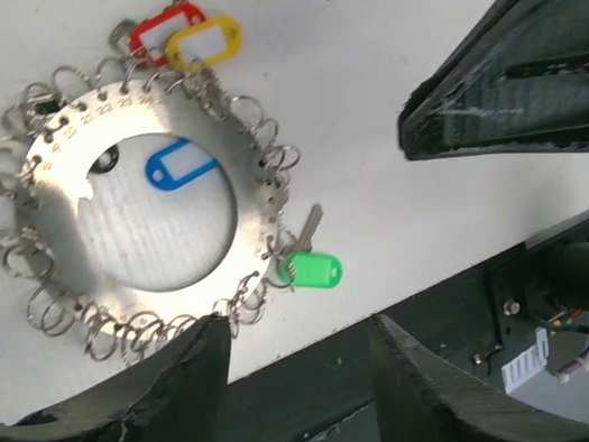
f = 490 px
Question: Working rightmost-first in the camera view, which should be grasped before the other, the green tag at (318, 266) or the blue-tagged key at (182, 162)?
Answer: the green tag

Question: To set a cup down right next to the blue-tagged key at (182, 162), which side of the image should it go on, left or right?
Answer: left

